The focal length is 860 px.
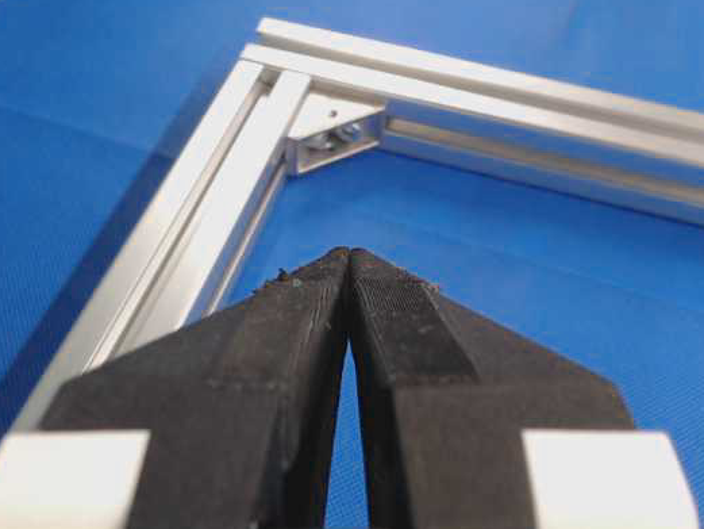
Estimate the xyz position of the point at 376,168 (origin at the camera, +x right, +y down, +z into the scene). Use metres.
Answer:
(0.009, -0.034, 0.306)

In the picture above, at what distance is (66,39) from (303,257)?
0.486 feet

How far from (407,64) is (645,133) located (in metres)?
0.09

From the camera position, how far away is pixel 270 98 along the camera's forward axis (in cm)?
28.0

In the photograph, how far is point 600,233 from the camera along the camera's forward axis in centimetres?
30.1

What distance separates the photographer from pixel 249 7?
0.37m

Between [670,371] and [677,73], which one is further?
[677,73]

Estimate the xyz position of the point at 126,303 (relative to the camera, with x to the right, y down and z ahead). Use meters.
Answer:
(-0.058, 0.010, 0.220)

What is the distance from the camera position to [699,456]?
0.26 meters

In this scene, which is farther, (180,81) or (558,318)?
(180,81)

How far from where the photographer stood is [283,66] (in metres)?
0.29

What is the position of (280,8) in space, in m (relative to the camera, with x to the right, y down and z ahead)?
(-0.031, -0.110, 0.368)

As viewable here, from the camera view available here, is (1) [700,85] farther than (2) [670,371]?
Yes

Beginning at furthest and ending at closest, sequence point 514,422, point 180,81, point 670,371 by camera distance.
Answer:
point 180,81, point 670,371, point 514,422

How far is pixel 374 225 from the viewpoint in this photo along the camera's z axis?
11.39 inches

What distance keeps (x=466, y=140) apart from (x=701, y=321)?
0.10 m

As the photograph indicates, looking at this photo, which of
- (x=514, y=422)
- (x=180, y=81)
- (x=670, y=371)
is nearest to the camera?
(x=514, y=422)

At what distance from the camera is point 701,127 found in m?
0.31

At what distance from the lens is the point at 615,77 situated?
1.191 feet

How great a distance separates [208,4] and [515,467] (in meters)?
0.33

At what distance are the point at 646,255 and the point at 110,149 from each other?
0.631 ft

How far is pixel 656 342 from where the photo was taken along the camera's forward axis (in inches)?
10.90

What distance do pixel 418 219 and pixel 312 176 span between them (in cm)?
4.0
